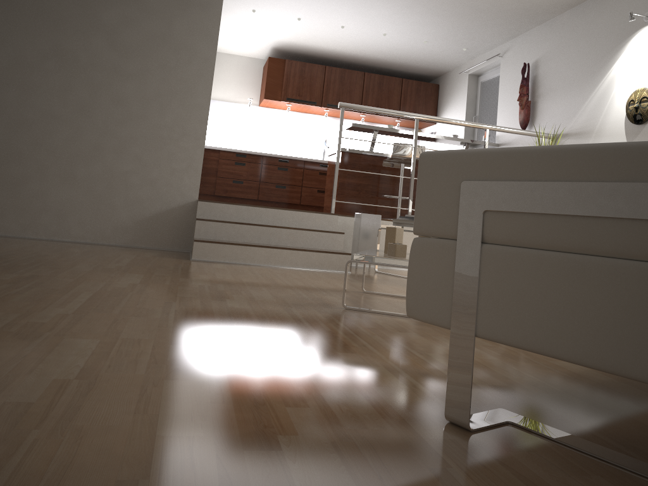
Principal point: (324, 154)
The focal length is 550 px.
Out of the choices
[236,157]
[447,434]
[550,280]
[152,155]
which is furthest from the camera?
[236,157]

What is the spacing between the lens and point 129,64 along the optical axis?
4.78 meters

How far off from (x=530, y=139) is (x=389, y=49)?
2419 mm

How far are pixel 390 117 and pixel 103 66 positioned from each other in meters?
4.74

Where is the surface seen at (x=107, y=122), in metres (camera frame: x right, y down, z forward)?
(-1.83, -0.27, 4.70)

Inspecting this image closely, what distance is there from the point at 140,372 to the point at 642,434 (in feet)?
3.67

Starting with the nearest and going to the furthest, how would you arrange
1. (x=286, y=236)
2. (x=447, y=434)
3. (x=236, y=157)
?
(x=447, y=434), (x=286, y=236), (x=236, y=157)

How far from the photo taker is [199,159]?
15.9 feet

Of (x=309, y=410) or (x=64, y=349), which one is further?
(x=64, y=349)

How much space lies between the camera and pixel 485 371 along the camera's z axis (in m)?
1.62

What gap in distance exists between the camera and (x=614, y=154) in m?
0.96

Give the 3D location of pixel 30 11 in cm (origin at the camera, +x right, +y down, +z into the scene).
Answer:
(-245, -120, 463)

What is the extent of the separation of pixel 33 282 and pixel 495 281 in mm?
2049

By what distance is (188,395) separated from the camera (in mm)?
1156

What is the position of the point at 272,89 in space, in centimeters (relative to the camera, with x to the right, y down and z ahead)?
(-75, -95, 810)

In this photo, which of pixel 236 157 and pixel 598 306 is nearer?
pixel 598 306

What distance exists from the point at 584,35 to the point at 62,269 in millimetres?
5038

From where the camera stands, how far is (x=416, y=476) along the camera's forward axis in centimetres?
88

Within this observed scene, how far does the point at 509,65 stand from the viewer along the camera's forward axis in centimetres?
676

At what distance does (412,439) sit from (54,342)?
0.97 metres

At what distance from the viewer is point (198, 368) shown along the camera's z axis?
1352 millimetres

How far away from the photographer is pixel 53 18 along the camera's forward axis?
15.3 feet
